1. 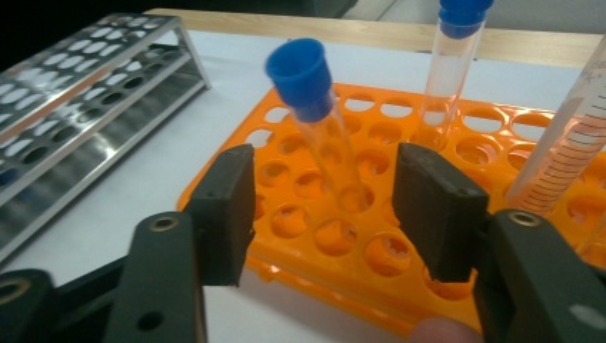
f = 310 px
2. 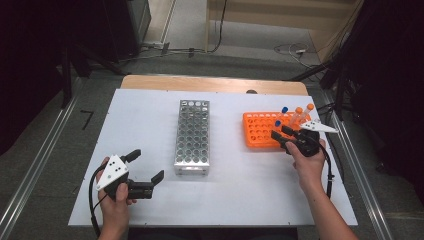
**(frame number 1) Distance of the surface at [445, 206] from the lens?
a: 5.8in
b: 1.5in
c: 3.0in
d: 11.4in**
c

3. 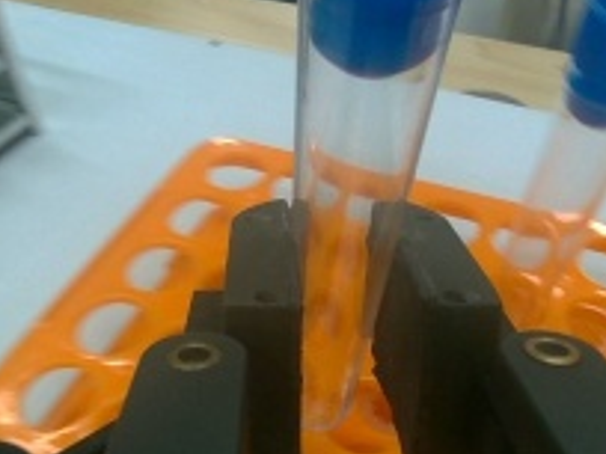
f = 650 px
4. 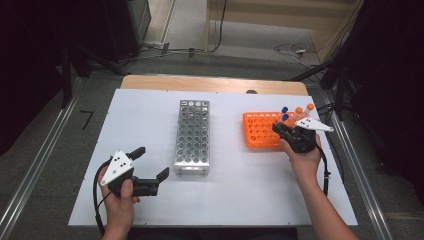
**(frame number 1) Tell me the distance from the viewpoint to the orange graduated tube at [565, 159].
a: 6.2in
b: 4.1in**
b

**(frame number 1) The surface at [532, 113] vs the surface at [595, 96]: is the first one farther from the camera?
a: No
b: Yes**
b

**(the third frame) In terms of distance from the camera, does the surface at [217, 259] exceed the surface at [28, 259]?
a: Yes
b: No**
b

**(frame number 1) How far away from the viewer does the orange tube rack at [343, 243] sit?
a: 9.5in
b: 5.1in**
b

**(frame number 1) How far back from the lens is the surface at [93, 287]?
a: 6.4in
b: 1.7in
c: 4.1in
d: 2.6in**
d

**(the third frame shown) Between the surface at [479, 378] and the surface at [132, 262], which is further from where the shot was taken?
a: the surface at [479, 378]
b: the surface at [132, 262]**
b

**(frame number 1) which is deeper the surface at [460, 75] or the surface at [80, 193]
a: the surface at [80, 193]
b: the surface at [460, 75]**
a

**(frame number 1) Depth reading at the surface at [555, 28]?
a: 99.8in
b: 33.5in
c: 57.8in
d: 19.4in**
c

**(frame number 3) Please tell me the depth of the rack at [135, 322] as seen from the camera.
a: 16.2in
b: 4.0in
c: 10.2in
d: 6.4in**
d

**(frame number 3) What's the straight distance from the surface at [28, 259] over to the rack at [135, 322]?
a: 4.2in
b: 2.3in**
a

